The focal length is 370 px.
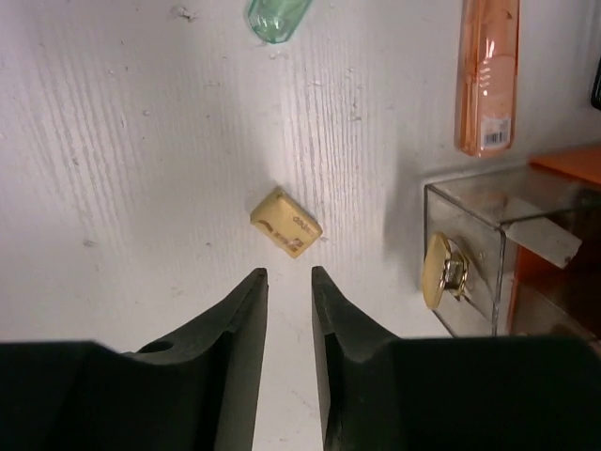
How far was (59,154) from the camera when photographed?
17.0 cm

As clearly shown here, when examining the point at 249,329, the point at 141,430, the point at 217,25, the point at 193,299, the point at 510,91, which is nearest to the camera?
the point at 141,430

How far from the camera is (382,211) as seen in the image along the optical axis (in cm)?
21.0

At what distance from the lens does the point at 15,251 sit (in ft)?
0.606

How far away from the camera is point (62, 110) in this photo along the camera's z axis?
0.536 ft

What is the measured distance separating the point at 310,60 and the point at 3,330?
0.216 m

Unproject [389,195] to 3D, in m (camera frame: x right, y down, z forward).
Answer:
(0.048, -0.018, 0.207)

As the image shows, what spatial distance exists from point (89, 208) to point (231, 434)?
0.146m

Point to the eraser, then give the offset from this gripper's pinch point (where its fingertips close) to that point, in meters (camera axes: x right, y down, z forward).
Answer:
[286, 222], offset (-0.003, -0.022, 0.041)

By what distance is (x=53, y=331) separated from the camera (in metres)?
0.206

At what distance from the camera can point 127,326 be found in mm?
212

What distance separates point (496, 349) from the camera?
3.3 cm

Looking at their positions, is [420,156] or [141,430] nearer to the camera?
[141,430]

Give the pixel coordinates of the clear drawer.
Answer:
[470,268]

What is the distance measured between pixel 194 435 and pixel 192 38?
15.6cm

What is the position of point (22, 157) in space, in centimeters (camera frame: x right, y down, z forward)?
(-12.9, -3.3, 16.8)

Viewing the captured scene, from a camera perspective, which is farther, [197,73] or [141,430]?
[197,73]

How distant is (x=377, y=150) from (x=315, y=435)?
0.702 ft

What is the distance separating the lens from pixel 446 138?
0.199m
